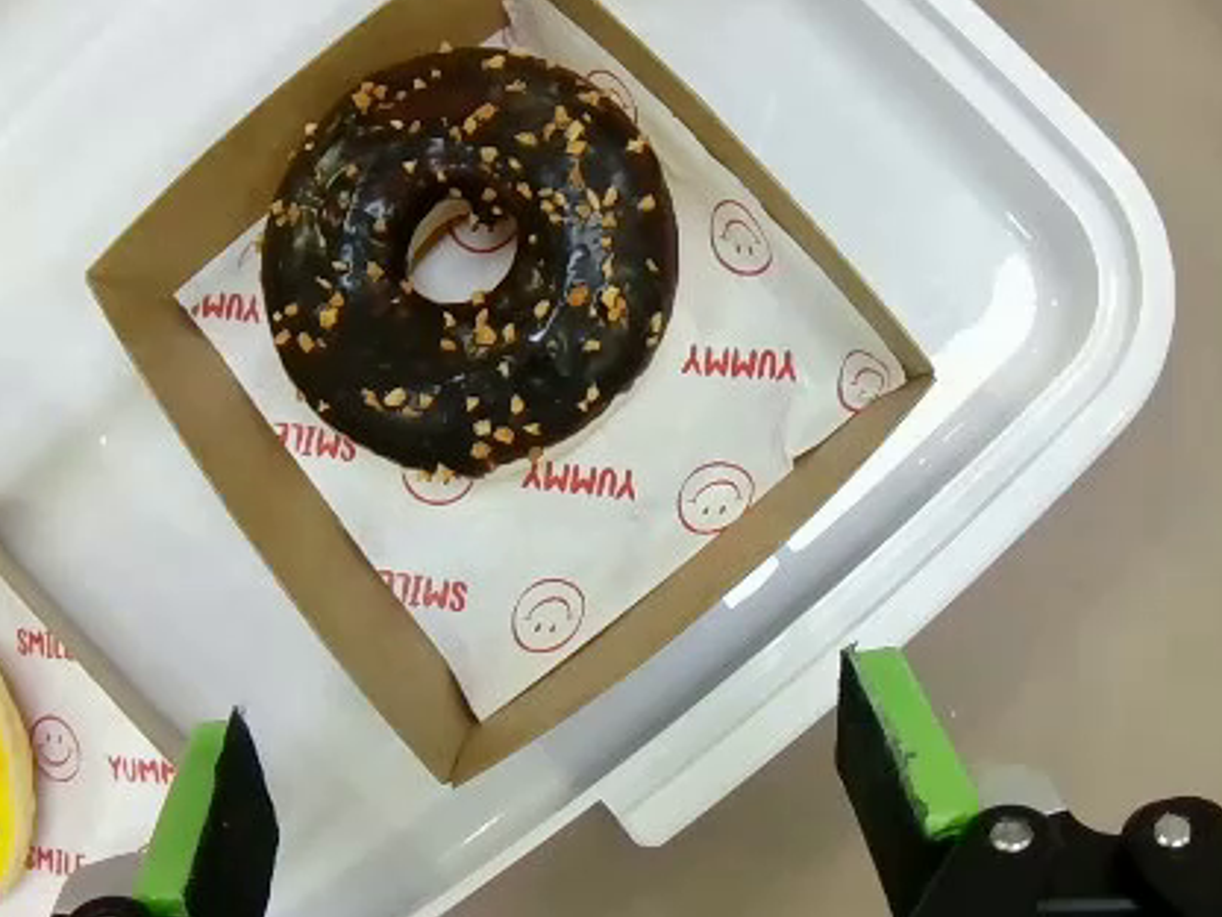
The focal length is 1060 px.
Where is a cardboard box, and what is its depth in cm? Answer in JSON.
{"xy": [218, 198], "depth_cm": 24.5}
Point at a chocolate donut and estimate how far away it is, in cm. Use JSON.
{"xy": [471, 383], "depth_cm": 21.2}
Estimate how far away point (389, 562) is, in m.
0.24
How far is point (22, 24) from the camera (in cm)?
28.6
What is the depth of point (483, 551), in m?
0.24
